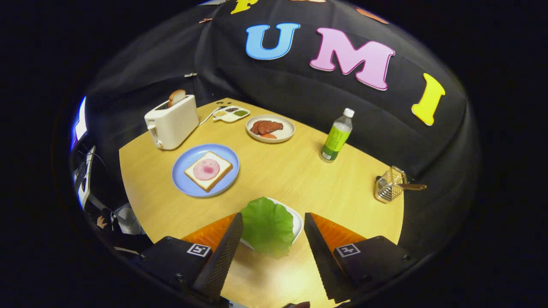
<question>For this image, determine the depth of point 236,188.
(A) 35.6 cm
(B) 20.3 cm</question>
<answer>A</answer>
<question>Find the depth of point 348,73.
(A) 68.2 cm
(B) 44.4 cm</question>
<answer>B</answer>
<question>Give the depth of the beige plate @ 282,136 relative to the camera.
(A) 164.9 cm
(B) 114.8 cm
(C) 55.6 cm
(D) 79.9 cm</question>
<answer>C</answer>
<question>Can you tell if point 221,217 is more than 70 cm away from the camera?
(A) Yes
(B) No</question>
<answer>B</answer>
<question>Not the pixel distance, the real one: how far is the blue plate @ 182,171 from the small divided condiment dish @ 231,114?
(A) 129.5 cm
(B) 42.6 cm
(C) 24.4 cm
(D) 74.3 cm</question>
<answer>B</answer>
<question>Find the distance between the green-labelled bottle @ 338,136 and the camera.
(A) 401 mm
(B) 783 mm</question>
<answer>A</answer>
